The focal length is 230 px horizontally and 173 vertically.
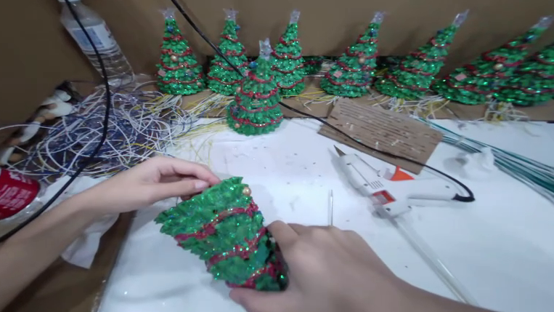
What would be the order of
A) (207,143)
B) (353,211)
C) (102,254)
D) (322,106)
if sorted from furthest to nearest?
(322,106), (207,143), (353,211), (102,254)

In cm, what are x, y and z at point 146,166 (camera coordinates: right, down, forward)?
(-12.8, 1.4, 21.4)

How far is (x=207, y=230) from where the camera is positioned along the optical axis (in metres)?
0.20

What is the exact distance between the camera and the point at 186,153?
34.9 centimetres

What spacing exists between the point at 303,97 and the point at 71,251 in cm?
46.2

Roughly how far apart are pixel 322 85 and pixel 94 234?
0.49 metres

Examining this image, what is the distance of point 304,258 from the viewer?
0.623ft

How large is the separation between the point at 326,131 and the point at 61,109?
0.47 m

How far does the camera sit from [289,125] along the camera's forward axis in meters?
0.42

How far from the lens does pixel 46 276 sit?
8.92 inches

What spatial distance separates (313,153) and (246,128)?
0.12m

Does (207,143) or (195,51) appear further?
(195,51)

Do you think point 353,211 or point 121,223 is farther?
point 353,211

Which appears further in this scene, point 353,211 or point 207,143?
point 207,143

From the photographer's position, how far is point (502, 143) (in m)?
0.43

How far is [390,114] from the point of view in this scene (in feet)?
1.39

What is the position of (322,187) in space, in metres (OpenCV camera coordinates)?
(0.060, 0.055, 0.338)

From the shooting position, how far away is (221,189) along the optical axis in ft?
0.72

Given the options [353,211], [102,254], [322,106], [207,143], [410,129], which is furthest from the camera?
[322,106]

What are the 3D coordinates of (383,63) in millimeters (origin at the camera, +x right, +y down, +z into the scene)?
(253, -296, 540)

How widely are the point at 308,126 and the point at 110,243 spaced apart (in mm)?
358

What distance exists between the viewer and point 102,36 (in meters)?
0.33

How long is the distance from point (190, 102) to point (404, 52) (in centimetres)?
46.4
